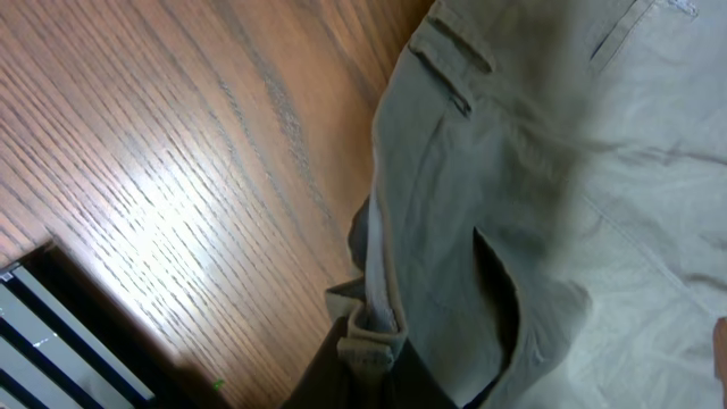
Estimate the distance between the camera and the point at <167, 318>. Around 22.6 cm
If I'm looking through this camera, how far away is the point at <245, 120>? Around 20.8 cm
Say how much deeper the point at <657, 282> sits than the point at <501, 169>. Around 5.2 cm
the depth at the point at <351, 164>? Around 22.7 cm
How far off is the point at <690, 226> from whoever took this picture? Around 29.7 cm
